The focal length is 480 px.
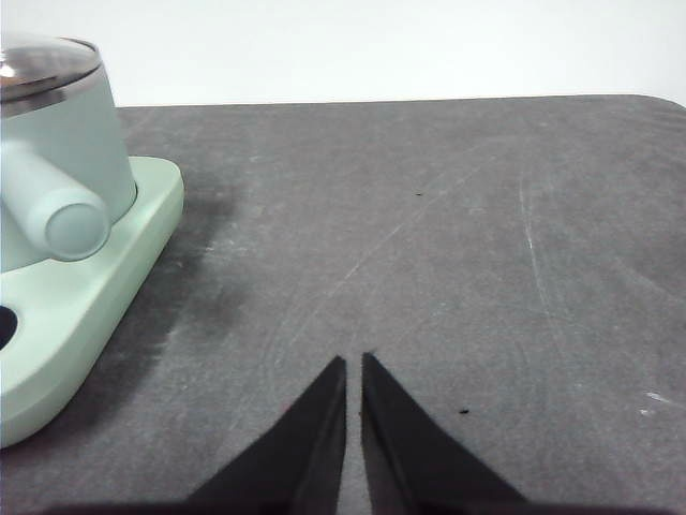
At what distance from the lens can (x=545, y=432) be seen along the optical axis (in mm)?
237

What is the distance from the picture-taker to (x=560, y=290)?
1.075 ft

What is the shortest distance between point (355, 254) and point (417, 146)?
0.748 feet

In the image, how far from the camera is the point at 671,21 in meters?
0.631

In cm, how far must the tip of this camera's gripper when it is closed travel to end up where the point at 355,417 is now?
13.4

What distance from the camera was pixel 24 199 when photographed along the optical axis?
197 mm

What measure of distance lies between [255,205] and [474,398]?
26.6 cm

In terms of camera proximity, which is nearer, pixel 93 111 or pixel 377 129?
pixel 93 111

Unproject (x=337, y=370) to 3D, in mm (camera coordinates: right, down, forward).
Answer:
(-3, 26, 110)

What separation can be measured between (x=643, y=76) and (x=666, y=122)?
116 mm

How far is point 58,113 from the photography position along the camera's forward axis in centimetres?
25.3

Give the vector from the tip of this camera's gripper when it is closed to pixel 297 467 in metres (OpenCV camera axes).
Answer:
(-0.009, 0.003, -0.049)

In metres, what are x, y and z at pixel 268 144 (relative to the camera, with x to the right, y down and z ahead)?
(-0.097, -0.130, 0.561)

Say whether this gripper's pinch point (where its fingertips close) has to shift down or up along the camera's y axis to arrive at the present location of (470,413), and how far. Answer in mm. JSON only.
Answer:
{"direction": "down", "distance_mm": 51}

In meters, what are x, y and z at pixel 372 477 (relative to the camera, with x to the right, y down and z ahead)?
(0.004, 0.047, 0.104)

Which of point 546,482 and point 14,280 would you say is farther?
point 14,280

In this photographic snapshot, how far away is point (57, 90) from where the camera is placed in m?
0.250

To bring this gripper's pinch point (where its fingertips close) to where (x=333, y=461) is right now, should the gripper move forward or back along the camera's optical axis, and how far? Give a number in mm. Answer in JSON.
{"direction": "back", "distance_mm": 27}

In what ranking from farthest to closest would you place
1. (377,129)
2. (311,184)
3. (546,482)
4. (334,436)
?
1. (377,129)
2. (311,184)
3. (546,482)
4. (334,436)

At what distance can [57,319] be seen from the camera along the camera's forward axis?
231mm

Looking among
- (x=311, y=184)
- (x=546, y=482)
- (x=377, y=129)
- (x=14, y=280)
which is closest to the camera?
(x=546, y=482)

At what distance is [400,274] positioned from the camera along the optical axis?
347mm

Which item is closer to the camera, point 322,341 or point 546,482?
point 546,482

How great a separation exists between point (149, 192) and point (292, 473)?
1.004ft

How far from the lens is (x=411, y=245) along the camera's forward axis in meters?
0.378

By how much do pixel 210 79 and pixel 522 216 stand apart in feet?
1.569

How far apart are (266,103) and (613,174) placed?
45.5 cm
